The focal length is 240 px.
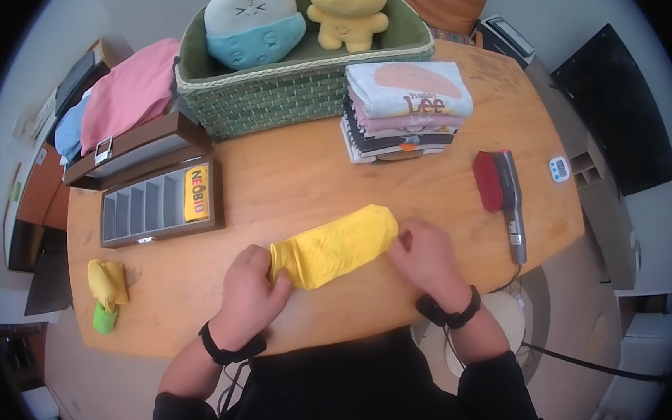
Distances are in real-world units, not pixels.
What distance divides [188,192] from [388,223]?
1.105 feet

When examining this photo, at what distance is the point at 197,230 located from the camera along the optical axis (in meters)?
0.339

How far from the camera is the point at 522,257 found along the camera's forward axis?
15.31 inches

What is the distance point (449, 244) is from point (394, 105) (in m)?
0.210

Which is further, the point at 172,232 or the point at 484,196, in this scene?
the point at 484,196

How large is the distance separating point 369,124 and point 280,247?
0.210m

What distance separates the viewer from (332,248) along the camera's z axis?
37.5 cm

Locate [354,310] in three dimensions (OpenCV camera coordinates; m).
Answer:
(0.030, 0.165, 0.364)

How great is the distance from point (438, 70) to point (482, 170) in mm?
224

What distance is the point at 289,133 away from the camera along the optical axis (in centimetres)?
42.2

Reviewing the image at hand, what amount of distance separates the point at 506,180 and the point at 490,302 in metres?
1.037

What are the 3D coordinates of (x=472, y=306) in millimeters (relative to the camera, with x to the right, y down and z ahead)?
(202, 142, 289)

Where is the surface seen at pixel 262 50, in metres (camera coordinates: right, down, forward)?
(-0.152, -0.327, 0.389)

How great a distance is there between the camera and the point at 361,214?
0.383 meters

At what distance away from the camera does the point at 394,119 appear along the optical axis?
295 millimetres

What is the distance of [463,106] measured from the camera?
29.1cm

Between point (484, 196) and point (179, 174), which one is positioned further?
point (484, 196)

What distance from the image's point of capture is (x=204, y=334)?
0.265m

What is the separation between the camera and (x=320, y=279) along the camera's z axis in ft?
1.191

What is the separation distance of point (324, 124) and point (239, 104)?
0.165m
